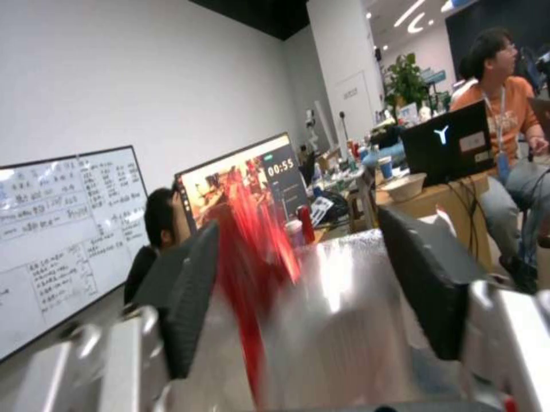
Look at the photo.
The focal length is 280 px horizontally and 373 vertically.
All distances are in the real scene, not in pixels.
Between the spot at <475, 182> and the spot at <86, 269>, how far is it? A rough figure will do. Write numbers in words.
two hundred forty-six centimetres
what depth is the spot at <161, 122> at
A rough figure will do. Write numbers in words.
two hundred ninety-seven centimetres
which is nearer, the spot at <323, 181> or the spot at <207, 109>
the spot at <323, 181>
Work out how much farther the spot at <86, 269> lies from the camera than the spot at <475, 182> does. A rough figure will do. Write numbers in words.
ninety centimetres
Does the spot at <124, 141> fall at a range of less than 150 centimetres from the camera? Yes or no?
no
